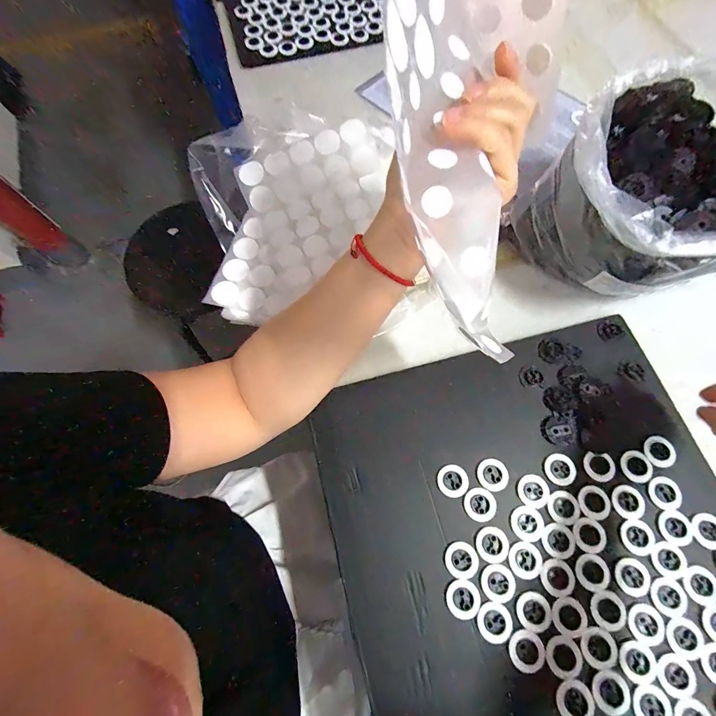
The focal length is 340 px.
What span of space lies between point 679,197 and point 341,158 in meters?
0.331

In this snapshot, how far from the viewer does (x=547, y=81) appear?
0.242 meters

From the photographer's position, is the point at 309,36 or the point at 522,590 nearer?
the point at 522,590

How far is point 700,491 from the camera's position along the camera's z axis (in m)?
0.309

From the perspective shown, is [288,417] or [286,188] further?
[286,188]

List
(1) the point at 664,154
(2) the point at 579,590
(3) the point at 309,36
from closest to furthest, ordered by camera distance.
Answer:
1. (2) the point at 579,590
2. (1) the point at 664,154
3. (3) the point at 309,36

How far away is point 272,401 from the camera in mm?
328

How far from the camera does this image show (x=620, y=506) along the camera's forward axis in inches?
12.09

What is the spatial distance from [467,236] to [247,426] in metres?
0.257

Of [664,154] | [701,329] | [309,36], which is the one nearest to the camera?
[664,154]

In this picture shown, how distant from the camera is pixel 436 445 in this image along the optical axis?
340mm

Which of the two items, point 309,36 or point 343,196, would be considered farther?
point 309,36

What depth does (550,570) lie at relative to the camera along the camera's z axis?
0.293 meters

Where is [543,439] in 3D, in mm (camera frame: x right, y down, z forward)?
(182, 80, 329)

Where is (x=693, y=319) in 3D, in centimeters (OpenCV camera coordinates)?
(37.6, -4.3, 37.5)

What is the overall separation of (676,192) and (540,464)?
0.272 meters

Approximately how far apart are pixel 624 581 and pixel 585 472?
0.090 metres

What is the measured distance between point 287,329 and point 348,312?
0.203 ft

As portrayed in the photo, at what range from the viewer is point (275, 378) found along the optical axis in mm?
321

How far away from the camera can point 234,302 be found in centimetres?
37.2

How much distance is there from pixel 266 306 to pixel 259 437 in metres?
0.142

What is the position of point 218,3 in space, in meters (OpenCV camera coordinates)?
(-0.241, -0.612, 0.578)

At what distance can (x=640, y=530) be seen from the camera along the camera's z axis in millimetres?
300
